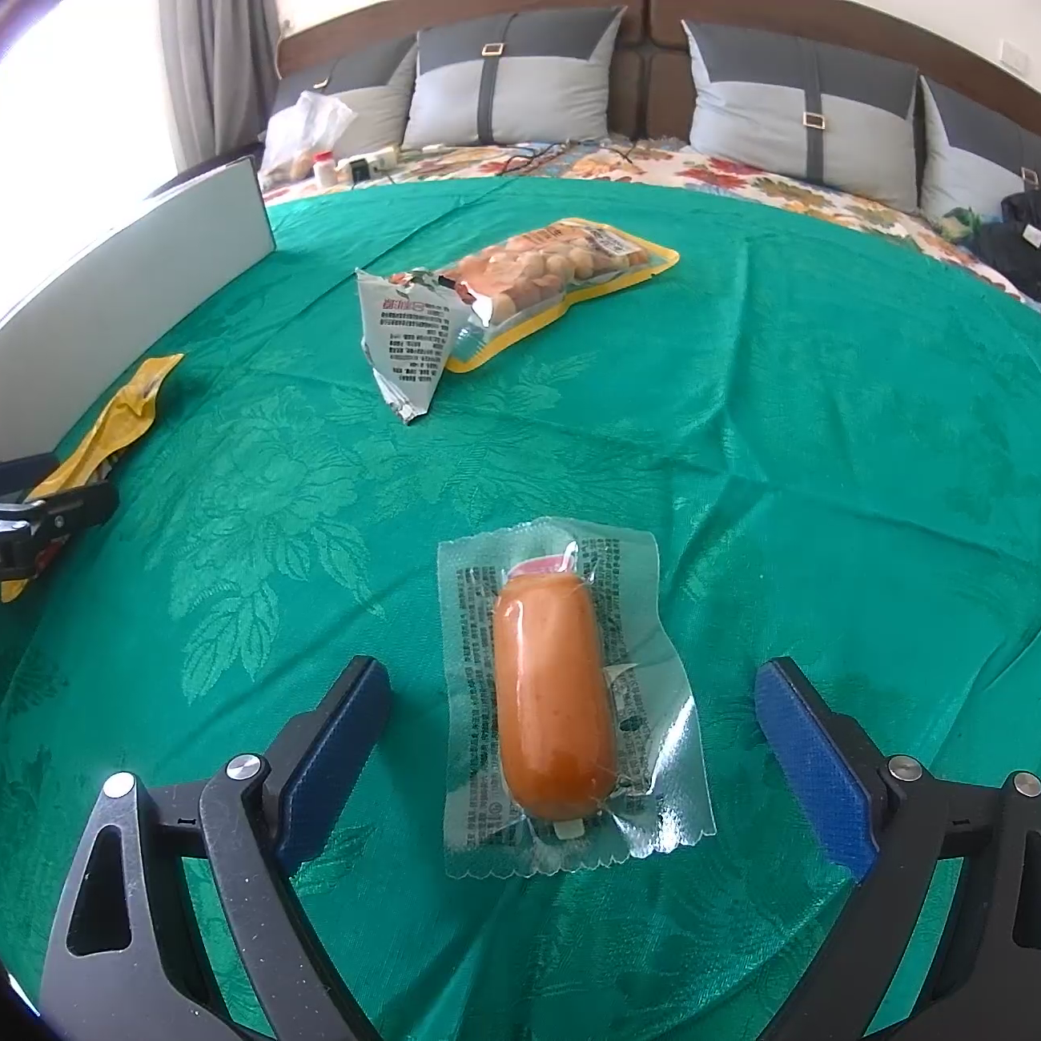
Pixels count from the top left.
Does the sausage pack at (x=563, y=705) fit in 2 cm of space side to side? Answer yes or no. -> no
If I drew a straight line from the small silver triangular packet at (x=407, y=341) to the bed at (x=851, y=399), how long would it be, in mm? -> About 185 mm apart.
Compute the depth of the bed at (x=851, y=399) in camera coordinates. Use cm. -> Looks like 18.1 cm.
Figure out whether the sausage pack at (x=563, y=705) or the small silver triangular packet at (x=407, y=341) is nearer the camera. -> The sausage pack.
